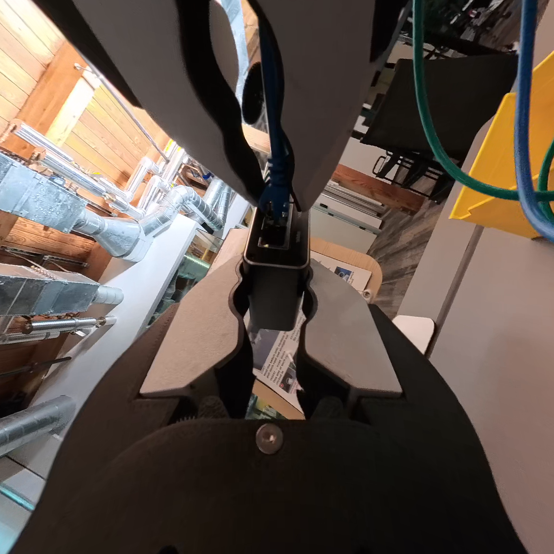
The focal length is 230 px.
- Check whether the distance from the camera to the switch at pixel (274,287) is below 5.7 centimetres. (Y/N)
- N
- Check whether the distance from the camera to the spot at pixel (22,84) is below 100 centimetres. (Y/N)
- N
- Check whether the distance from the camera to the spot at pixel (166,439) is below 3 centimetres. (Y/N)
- N
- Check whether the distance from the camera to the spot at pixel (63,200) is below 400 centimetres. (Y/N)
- Y
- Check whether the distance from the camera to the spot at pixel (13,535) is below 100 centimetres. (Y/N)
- N
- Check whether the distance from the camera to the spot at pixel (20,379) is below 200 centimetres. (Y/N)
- N
